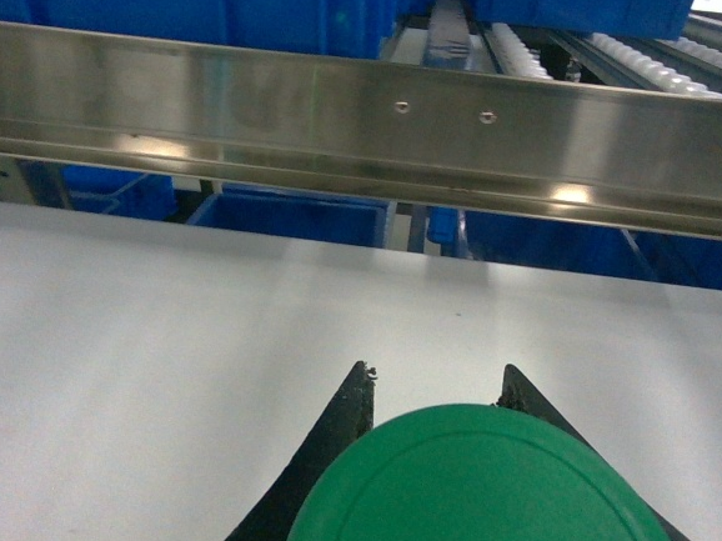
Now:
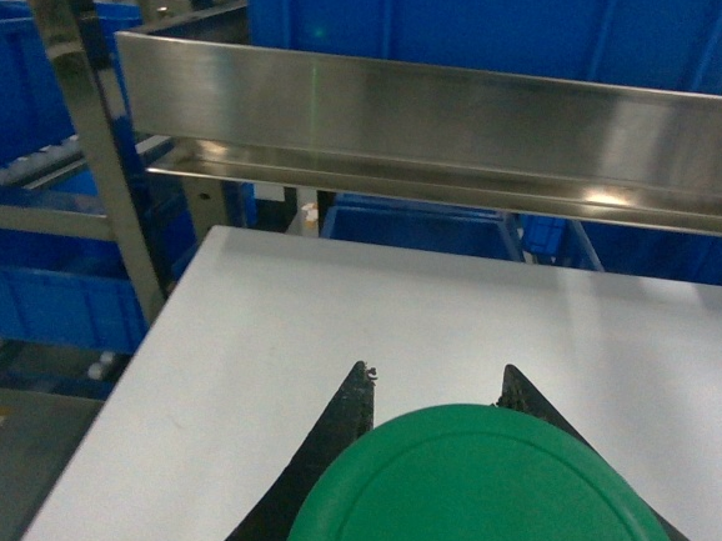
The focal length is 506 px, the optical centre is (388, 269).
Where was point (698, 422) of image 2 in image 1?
[328, 388]
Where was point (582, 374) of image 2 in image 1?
[236, 339]
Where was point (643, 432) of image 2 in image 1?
[262, 396]
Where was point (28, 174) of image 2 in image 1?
out of view
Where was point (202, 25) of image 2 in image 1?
out of view
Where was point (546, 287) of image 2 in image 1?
[255, 257]
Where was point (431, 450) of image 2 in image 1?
on the gripper
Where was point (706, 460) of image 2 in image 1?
[311, 424]
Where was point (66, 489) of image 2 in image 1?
out of view
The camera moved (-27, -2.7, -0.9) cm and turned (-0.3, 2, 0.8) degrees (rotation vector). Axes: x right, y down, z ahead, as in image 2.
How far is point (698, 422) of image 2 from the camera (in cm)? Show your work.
Match in image 1: (328, 388)
Lens distortion: small
Corrected for the turn = (328, 388) rotated by (0.3, -2, -0.8) degrees = (312, 387)
Shift in x = 312 - 698 = -386 px
Pixels from centre = 312 - 388 = -76 px
Depth = (focal length * move right - pixels from centre * move ahead) / shift = (506 * (-27) - (-76) * (-0.9)) / (-386) = (-13662 - 68.4) / (-386) = -13730.4 / (-386) = 35.6 cm
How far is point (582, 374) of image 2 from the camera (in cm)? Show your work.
Match in image 1: (236, 339)
Lens distortion: small
Corrected for the turn = (236, 339) rotated by (0.3, -2, -0.8) degrees = (218, 339)
Shift in x = 218 - 582 = -364 px
Pixels from centre = 218 - 388 = -170 px
Depth = (focal length * move right - pixels from centre * move ahead) / shift = (506 * (-27) - (-170) * (-0.9)) / (-364) = (-13662 - 153) / (-364) = -13815 / (-364) = 38.0 cm
